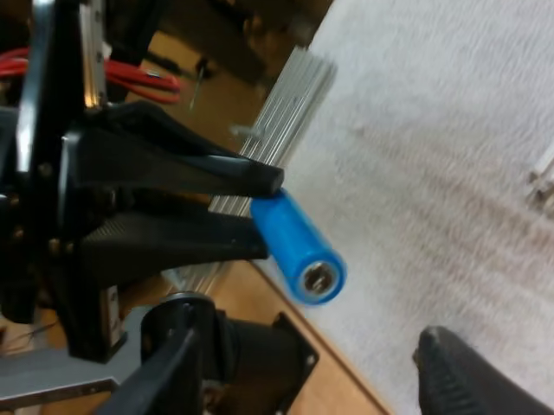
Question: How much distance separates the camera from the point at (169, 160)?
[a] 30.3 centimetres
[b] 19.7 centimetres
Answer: [b] 19.7 centimetres

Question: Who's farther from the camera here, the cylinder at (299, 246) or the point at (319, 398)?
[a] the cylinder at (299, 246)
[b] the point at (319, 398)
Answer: [b] the point at (319, 398)

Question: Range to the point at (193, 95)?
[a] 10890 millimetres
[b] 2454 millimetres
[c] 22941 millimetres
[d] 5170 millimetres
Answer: [b] 2454 millimetres

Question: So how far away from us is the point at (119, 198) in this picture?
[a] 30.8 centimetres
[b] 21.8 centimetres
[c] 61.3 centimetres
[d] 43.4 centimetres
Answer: [b] 21.8 centimetres

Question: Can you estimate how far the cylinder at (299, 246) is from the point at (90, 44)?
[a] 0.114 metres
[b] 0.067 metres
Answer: [a] 0.114 metres

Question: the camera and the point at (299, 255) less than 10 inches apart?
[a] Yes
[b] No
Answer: [a] Yes

